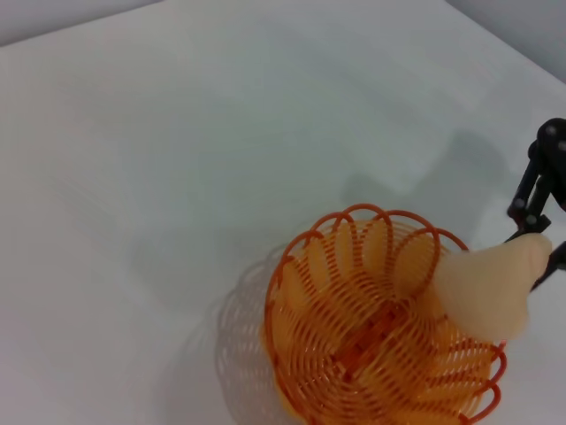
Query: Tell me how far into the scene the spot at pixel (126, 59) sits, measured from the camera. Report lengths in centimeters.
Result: It's about 43.3 cm away.
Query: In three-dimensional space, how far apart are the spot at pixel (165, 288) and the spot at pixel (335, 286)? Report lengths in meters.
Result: My estimate is 0.109 m.
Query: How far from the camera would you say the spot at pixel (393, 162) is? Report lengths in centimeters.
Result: The camera is 48.8 cm from the spot at pixel (393, 162).
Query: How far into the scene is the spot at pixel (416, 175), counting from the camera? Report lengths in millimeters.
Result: 488 mm from the camera.
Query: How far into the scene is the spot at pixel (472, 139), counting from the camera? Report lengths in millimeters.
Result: 569 mm or so.
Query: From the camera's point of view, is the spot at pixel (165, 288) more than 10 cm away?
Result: yep
